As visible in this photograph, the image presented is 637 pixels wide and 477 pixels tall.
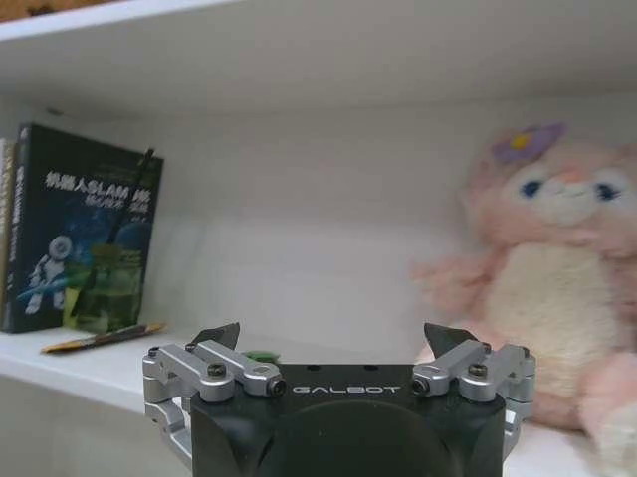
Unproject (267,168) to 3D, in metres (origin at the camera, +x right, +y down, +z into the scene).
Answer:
(-0.067, -0.105, 0.557)

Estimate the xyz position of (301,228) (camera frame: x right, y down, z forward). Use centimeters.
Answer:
(-1.8, -1.8, 53.4)

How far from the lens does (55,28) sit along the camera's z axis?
37.8 cm

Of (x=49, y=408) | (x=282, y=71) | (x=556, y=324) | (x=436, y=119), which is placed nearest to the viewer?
(x=556, y=324)

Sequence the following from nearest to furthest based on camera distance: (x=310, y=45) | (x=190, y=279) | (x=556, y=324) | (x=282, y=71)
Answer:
(x=556, y=324) → (x=310, y=45) → (x=282, y=71) → (x=190, y=279)

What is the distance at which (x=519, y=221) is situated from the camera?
0.35 m

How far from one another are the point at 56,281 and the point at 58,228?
0.230ft

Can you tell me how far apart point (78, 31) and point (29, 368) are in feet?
1.08

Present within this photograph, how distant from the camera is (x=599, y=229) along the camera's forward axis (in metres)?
0.32

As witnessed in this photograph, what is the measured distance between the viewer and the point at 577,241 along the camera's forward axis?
1.069 feet

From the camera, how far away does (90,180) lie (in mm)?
529

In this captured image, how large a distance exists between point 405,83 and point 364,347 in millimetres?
320

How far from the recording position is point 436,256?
46.7 centimetres

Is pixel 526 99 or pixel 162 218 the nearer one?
pixel 526 99

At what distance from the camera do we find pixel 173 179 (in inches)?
24.25

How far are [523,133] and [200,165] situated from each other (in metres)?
0.44

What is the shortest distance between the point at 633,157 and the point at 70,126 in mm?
796

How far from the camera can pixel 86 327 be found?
0.50 meters

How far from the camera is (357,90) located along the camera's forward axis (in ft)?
1.52

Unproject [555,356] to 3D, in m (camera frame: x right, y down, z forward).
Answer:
(0.188, 0.089, 0.300)

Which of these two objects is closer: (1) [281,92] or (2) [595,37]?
(2) [595,37]

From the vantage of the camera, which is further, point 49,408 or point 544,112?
point 49,408

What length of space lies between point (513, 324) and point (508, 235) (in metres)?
0.09
